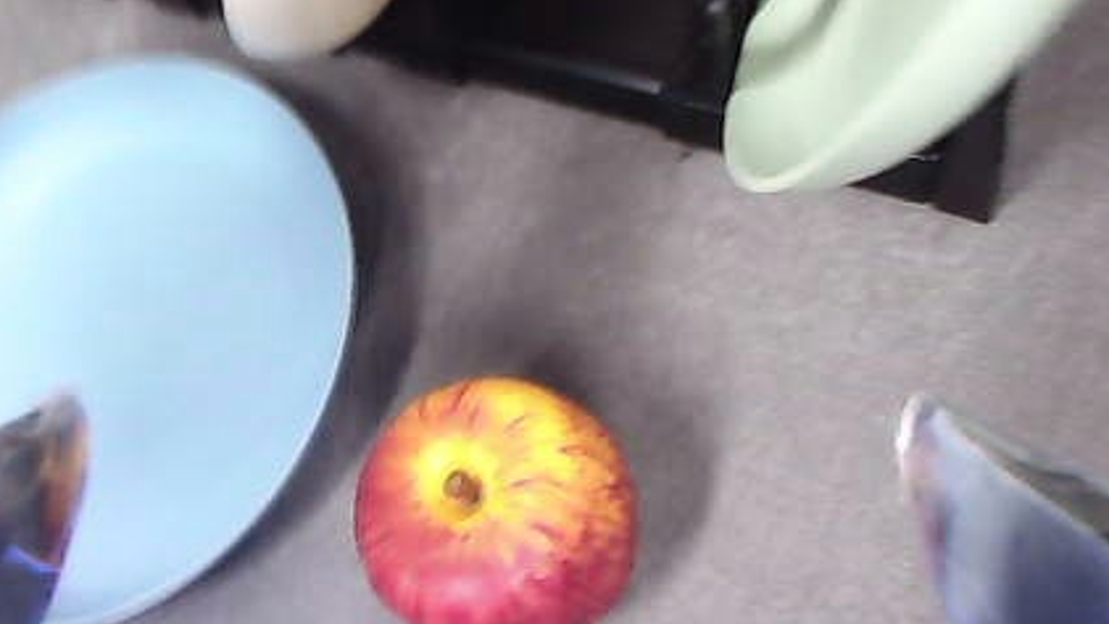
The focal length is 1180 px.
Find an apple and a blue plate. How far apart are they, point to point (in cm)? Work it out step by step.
Apple: at (496, 512), depth ≈ 29.4 cm
Blue plate: at (90, 325), depth ≈ 42.5 cm
Difference across the image ≈ 14.9 cm
Depth difference = 42.5 − 29.4 = 13.1 cm
Straight-line distance = √(difference across the image² + depth difference²) = √(14.9² + 13.1²) = 19.8 cm
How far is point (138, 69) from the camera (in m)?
0.440
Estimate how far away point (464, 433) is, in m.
0.305
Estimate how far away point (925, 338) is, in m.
0.339
